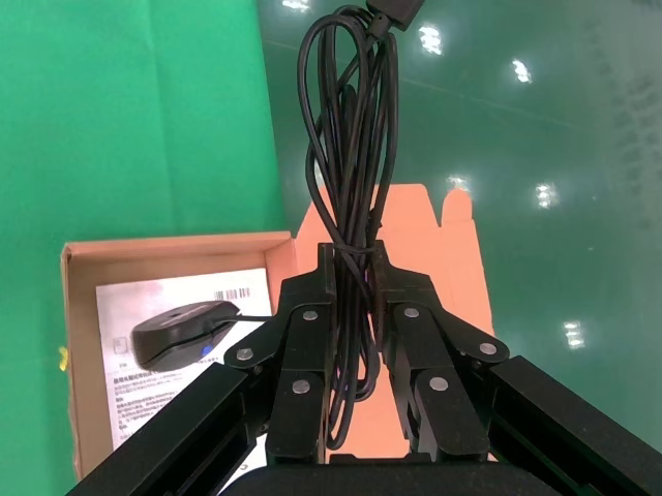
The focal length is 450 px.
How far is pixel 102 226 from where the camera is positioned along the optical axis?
359 mm

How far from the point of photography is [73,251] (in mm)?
303

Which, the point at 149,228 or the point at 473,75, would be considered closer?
the point at 149,228

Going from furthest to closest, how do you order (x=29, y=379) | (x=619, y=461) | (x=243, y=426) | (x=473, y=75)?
(x=473, y=75)
(x=29, y=379)
(x=243, y=426)
(x=619, y=461)

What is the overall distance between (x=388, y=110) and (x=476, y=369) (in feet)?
0.268

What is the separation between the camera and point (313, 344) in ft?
0.335

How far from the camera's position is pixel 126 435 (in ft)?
1.091

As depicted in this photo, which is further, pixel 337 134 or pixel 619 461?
pixel 337 134

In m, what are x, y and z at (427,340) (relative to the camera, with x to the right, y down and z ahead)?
(0.022, 0.021, 0.103)

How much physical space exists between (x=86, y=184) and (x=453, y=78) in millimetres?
545

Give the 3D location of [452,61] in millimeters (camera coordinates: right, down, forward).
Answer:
(186, -286, 695)

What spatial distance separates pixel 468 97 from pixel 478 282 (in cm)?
33.7

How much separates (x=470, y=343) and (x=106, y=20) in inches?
17.16

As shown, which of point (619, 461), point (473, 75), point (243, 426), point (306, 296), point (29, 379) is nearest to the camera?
point (619, 461)

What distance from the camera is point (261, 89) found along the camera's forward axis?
47.8cm

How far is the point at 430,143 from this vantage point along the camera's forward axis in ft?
2.032

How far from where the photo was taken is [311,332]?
0.352 feet

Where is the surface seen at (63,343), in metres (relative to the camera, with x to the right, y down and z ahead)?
(-0.198, 0.071, 0.328)

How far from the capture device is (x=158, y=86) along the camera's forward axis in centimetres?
41.2

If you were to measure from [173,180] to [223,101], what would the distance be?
10.3 centimetres

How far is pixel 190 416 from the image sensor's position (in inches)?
3.20

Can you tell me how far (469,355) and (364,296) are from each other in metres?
0.050
